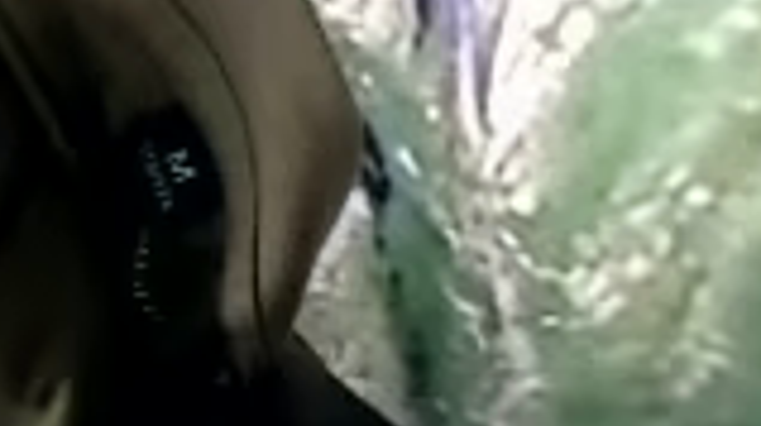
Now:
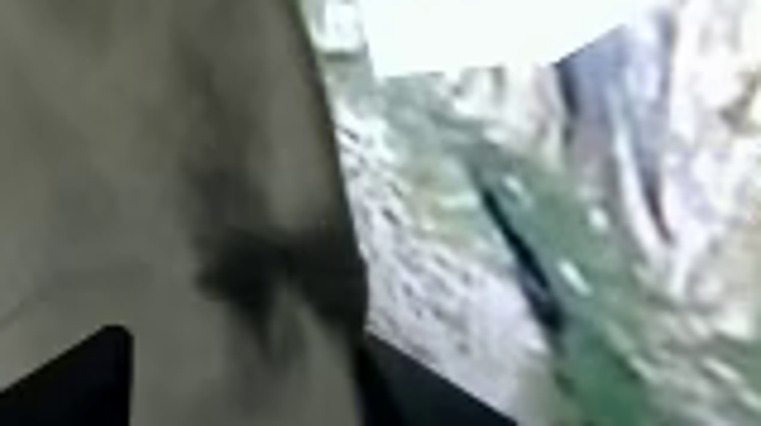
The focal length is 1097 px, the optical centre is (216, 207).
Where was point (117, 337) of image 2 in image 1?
moved
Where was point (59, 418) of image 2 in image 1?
on the gripper
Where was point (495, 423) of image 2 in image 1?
on the gripper
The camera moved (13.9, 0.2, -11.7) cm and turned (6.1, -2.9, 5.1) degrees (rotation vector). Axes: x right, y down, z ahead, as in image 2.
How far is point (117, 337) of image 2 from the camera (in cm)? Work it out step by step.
In image 1: it moved, so can't triangulate
Estimated depth ≈ 18.6 cm
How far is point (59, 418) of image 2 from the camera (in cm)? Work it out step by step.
In image 1: it moves with the camera, so can't triangulate
Estimated depth ≈ 15.0 cm
